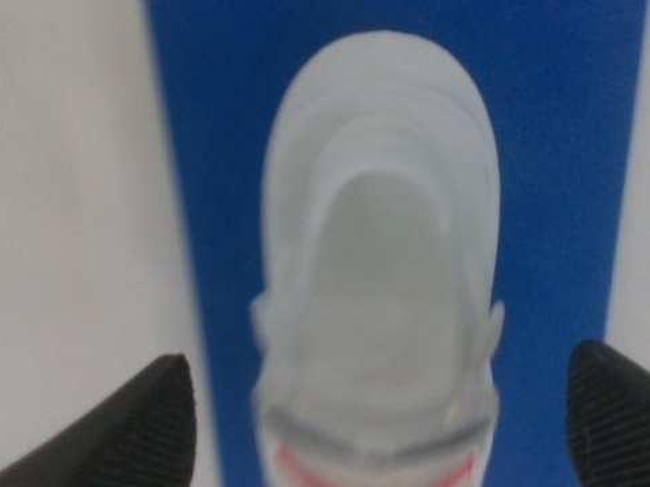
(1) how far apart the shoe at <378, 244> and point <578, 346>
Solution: Approximately 6.4 cm.
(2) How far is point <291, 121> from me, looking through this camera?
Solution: 15.8 cm.
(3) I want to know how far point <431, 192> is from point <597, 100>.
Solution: Straight line: 4.6 cm.
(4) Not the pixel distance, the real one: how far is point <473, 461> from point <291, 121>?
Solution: I'd say 11.3 cm.
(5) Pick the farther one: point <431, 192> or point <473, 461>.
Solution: Probably point <473, 461>.
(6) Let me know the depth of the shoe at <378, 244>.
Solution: Approximately 16.3 cm.
